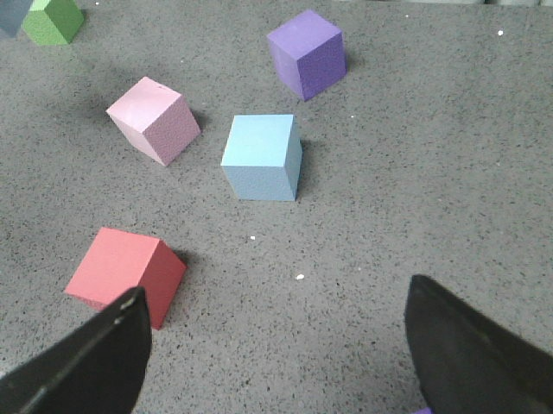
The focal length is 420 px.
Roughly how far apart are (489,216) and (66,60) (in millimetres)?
593

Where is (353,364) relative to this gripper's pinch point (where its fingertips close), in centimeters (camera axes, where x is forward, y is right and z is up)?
(21.2, 5.8, -9.7)

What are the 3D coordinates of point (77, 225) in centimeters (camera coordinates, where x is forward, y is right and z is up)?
(45.8, -21.0, -3.1)

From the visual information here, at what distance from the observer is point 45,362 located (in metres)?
0.08

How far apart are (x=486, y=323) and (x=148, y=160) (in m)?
0.45

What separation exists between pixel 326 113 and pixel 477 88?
0.16 m

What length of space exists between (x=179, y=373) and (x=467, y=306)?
308 mm

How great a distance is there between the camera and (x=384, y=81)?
48.1cm

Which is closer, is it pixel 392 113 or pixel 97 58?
pixel 392 113

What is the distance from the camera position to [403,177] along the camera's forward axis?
0.41 m

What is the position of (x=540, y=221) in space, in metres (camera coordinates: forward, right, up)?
(0.360, 0.223, -0.020)

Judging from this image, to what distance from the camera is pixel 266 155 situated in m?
0.38

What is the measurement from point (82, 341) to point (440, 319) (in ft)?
0.25

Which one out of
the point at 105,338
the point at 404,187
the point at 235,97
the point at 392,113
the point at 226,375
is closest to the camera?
the point at 105,338

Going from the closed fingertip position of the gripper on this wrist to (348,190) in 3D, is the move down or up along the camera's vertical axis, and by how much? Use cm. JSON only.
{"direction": "up", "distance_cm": 3.9}

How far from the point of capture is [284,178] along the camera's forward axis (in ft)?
1.26

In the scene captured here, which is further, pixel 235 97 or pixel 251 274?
pixel 235 97

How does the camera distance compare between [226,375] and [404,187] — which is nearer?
[226,375]

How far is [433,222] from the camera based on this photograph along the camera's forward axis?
379mm

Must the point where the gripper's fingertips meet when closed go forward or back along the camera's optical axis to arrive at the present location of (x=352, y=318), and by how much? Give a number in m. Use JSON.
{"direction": "forward", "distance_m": 0.231}

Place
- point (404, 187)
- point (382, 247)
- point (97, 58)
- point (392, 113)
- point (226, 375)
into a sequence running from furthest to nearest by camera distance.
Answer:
point (97, 58), point (392, 113), point (404, 187), point (382, 247), point (226, 375)

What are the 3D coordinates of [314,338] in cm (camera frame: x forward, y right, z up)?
(34.5, 3.3, -11.4)

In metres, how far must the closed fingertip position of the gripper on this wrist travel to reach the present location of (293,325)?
0.25

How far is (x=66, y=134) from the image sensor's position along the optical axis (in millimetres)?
541

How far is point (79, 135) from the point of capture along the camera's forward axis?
535 millimetres

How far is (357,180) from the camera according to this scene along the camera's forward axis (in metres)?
0.42
